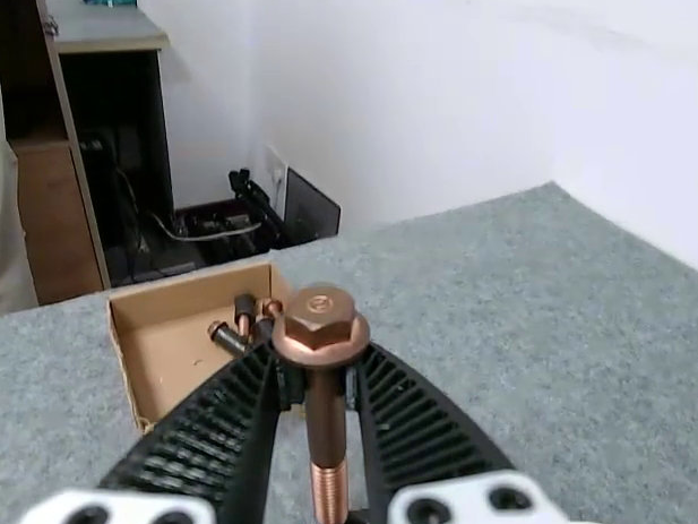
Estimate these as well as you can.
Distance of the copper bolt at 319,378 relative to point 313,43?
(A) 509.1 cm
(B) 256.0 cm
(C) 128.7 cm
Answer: (C) 128.7 cm
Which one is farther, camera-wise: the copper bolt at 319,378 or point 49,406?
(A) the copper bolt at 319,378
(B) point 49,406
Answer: (B) point 49,406
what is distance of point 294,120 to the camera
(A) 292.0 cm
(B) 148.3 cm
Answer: (B) 148.3 cm
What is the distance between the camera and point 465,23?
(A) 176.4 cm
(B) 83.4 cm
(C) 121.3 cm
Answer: (B) 83.4 cm
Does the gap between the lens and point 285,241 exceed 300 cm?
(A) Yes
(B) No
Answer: (B) No
